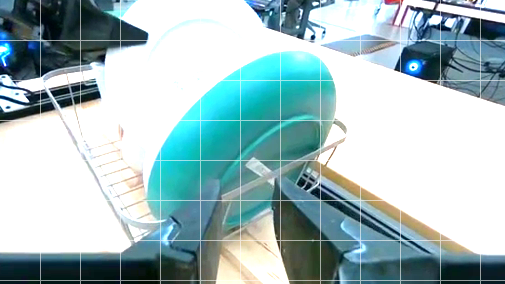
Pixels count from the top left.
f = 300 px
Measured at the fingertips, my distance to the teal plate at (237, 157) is 151 millimeters.
